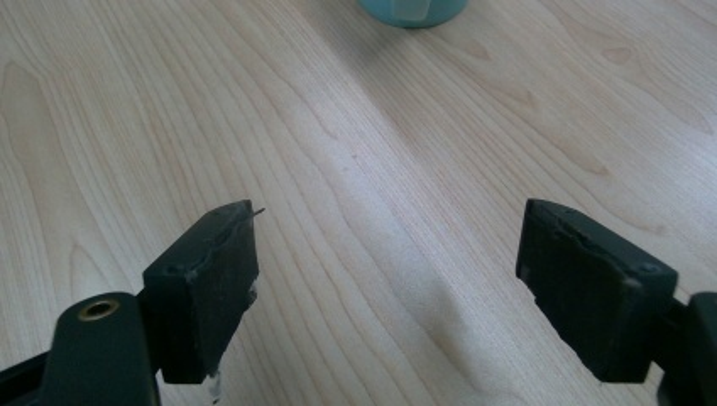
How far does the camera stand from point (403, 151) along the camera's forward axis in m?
0.18

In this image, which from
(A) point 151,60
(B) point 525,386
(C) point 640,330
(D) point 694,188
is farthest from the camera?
(A) point 151,60

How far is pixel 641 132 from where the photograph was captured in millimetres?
179

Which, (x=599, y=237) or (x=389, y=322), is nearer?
(x=599, y=237)

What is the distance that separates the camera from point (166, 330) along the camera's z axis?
0.219 feet

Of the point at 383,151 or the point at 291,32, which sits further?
the point at 291,32

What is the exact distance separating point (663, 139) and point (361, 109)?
148 mm

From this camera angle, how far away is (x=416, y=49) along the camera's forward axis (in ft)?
0.66

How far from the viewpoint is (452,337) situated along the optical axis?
147 millimetres

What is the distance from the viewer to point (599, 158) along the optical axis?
174 millimetres

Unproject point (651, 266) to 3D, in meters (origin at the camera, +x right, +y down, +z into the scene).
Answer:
(0.052, 0.011, 0.065)

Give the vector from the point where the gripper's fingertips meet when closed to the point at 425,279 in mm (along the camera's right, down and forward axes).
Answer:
(20, 26, 43)

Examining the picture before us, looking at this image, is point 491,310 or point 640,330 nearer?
point 640,330

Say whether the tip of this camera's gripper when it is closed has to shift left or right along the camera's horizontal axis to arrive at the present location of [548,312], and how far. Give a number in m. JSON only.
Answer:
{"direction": "right", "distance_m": 0.036}

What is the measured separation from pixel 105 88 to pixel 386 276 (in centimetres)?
18.0

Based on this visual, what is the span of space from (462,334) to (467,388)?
20mm

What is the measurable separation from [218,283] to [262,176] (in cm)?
10.6

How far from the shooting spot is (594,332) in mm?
72

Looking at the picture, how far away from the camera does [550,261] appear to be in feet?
0.28

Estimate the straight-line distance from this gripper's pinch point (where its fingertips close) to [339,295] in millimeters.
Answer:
56

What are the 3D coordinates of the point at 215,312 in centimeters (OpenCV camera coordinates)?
(-2.9, 2.2, 7.4)

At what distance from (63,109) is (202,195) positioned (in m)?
0.10

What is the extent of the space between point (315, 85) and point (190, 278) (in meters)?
0.15

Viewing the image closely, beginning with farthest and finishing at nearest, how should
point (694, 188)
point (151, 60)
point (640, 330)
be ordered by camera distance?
point (151, 60) → point (694, 188) → point (640, 330)

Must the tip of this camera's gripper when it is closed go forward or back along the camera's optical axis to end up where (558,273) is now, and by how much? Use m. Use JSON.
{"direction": "back", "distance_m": 0.030}

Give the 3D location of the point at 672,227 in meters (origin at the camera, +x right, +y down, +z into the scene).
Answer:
(0.139, 0.011, 0.161)

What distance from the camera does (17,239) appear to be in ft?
0.55
